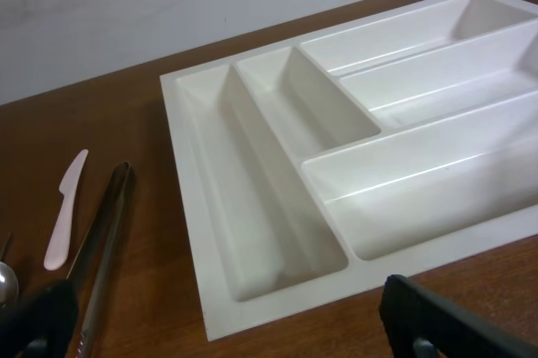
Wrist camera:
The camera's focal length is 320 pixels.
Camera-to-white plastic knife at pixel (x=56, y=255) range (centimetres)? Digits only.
29.2
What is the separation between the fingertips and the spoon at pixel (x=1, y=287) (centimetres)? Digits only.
25.3
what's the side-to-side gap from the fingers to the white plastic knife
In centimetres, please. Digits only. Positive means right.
-15.9
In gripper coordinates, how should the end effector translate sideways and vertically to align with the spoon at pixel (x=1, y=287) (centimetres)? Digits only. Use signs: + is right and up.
-18.6, -12.1
